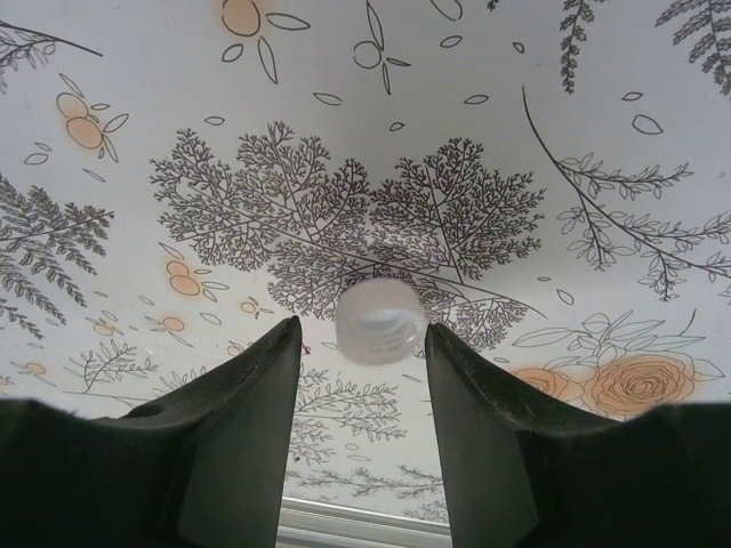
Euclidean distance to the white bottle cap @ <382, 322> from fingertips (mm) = 7
